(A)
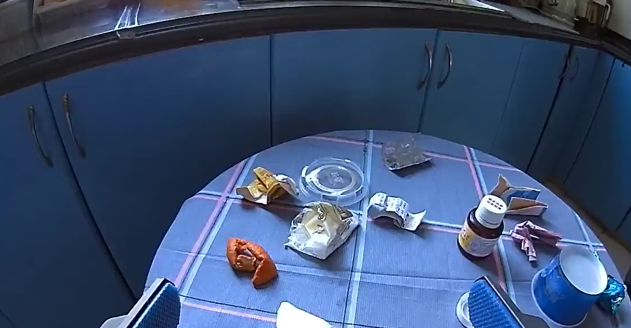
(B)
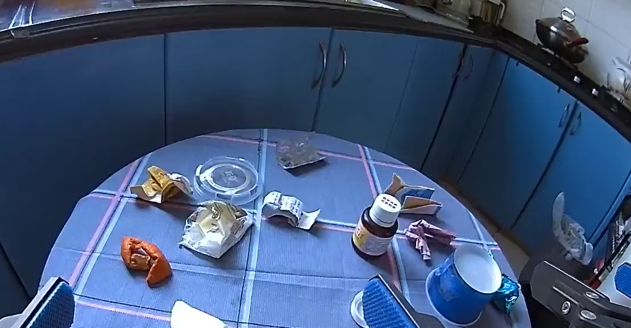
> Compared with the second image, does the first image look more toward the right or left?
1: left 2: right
1
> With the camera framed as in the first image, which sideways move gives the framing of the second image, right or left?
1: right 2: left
1
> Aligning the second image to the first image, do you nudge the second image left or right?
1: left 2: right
2
